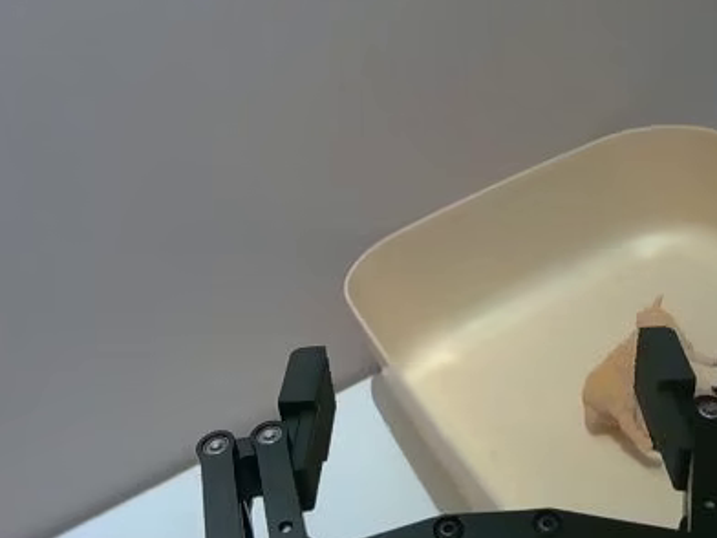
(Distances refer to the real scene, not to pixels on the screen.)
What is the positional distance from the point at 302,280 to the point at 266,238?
33mm

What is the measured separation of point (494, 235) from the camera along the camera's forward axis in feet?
1.372

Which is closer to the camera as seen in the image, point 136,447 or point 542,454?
point 542,454

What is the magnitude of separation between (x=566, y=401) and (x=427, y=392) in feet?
0.236

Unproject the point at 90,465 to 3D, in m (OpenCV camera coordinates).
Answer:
(-0.136, 0.100, 0.392)

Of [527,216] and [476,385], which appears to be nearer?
[476,385]

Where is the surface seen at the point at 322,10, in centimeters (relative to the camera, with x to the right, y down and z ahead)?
(-1.7, -12.5, 34.6)

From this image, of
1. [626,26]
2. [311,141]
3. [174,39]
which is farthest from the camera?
[626,26]

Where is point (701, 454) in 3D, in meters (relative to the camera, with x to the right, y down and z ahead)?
(0.070, 0.038, 0.141)

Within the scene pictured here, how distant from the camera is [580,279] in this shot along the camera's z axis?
16.91 inches

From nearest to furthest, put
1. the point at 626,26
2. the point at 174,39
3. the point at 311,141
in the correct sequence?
1. the point at 174,39
2. the point at 311,141
3. the point at 626,26

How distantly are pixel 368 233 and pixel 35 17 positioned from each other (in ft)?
0.619

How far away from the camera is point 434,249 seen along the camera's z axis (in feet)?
1.332

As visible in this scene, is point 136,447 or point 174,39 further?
point 136,447

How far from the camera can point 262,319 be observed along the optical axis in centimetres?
39.8

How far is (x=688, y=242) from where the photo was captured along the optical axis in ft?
1.427

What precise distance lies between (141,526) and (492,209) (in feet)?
0.798

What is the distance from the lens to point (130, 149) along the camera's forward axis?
33.9 centimetres

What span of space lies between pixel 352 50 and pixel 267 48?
4.3 centimetres

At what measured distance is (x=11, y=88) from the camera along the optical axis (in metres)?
0.311

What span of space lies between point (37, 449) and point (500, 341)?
0.242 meters

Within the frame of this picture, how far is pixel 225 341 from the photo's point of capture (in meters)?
0.395

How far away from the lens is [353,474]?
369 mm
